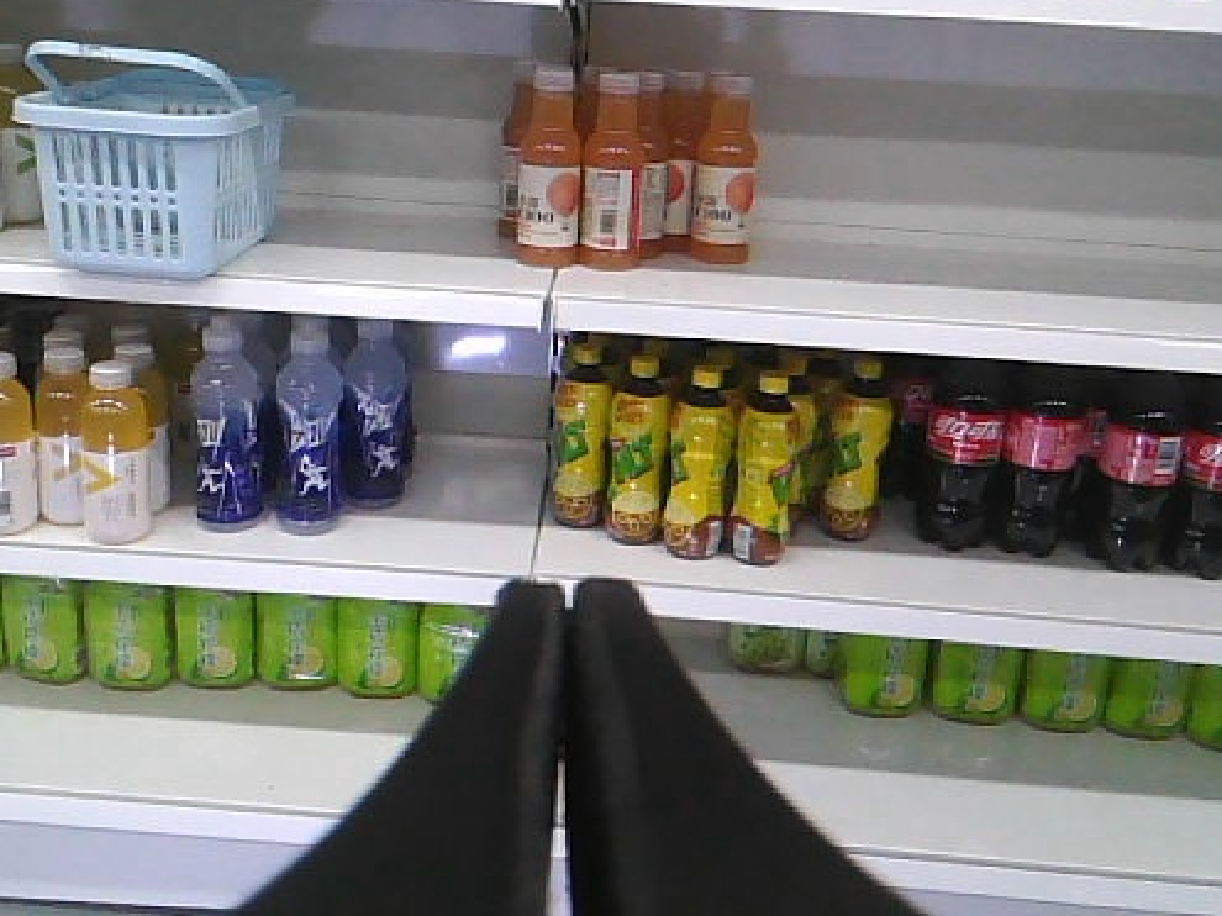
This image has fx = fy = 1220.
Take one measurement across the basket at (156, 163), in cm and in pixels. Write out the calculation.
True size ~ 24.2 cm
Edge pixels: (38, 152), (276, 176)
Size in the image = sqrt((276 - 38)**2 + (176 - 152)**2) = 239 px
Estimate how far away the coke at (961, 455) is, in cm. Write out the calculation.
True size ~ 7.4 cm
Edge pixels: (926, 450), (997, 460)
Size in the image = sqrt((997 - 926)**2 + (460 - 450)**2) = 72 px
Depth = focal length * true size / size in the image = 1220 * 7.4 / 72 = 125.4 cm
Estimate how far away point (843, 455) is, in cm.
131.8
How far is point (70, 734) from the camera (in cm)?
135.6
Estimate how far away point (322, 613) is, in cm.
143.0
